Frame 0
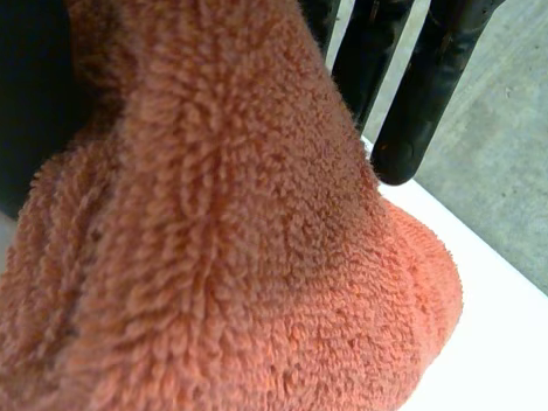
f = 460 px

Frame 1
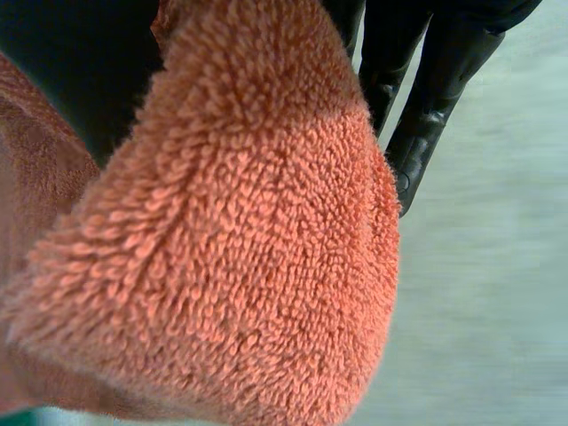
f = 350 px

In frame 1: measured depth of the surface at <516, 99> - 46 cm
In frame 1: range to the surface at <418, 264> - 43 cm
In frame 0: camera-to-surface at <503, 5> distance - 55 cm
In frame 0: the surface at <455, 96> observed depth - 58 cm
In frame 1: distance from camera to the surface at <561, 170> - 45 cm
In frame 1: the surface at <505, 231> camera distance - 44 cm
